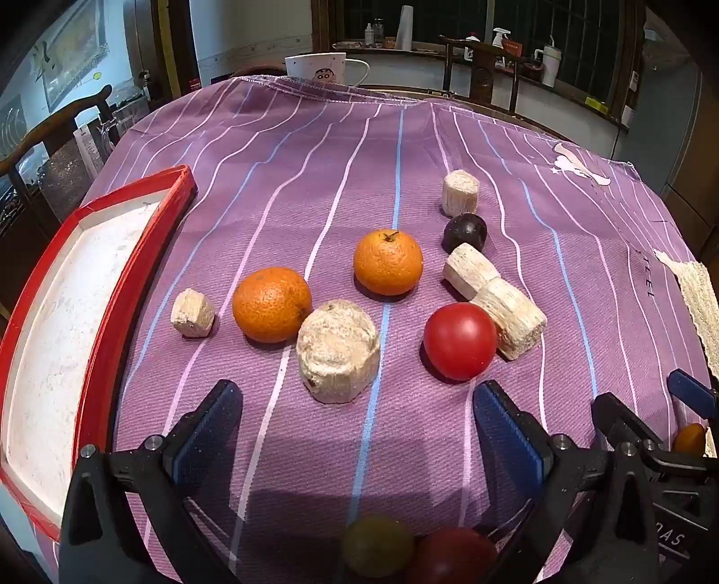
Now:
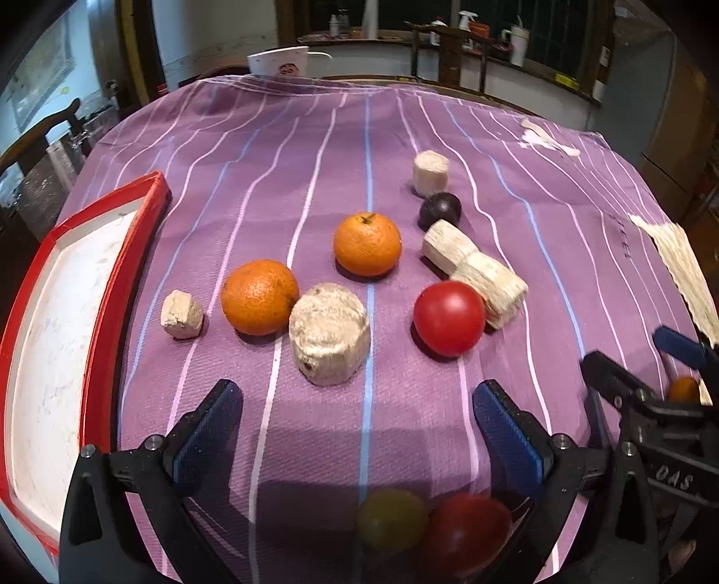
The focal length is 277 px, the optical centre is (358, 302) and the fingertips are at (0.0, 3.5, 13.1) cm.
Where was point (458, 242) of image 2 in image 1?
[480, 267]
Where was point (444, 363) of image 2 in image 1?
[452, 389]
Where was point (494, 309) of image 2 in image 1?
[509, 339]
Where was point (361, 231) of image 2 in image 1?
[382, 249]
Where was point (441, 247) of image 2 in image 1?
[462, 271]
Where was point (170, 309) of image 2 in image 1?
[181, 308]
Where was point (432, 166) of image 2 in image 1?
[463, 186]
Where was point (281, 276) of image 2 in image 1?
[294, 285]
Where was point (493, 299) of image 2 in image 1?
[510, 329]
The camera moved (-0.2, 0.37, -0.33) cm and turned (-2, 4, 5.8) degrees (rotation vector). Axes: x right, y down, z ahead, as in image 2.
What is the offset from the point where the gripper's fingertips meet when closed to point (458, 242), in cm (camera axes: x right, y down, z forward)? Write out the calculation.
In image 1: (480, 267)
Lens distortion: small
Without the rotation = (480, 267) rotated by (2, -4, -5.8) degrees = (454, 247)
Parallax in y = 247 - 242 = 5 px, too small to triangulate
Estimated depth ~ 13.3 cm
Right of the camera ~ 5.1 cm
Down from the camera ~ -3.1 cm
From the fingertips = (right, down, depth) - fingertips = (5.1, -3.1, 13.3) - (0.0, 3.5, 13.1) = (5.1, -6.6, 0.2) cm
If I closed now, would that point be between the fingertips? no
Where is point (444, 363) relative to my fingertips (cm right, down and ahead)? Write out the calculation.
In image 1: (452, 389)
Lens distortion: small
Without the rotation = (452, 389) rotated by (2, -4, -5.8) degrees = (438, 368)
Parallax in x = 438 - 444 = -6 px, too small to triangulate
Estimated depth ~ 11.8 cm
Right of the camera ~ 3.9 cm
Down from the camera ~ 2.8 cm
From the fingertips = (right, down, depth) - fingertips = (3.9, 2.8, 11.8) - (0.0, 3.5, 13.1) = (3.9, -0.7, -1.3) cm
If I closed now, would that point be between the fingertips? maybe
